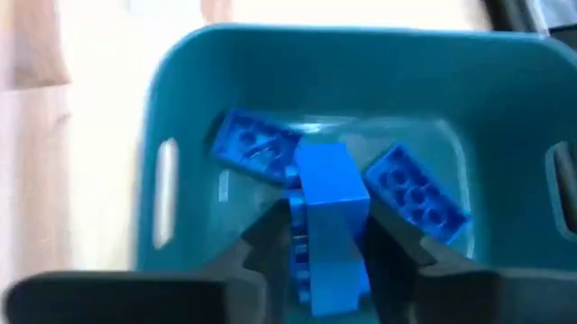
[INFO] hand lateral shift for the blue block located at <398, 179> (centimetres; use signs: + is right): +5.3
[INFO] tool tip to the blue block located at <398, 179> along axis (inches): 2.6
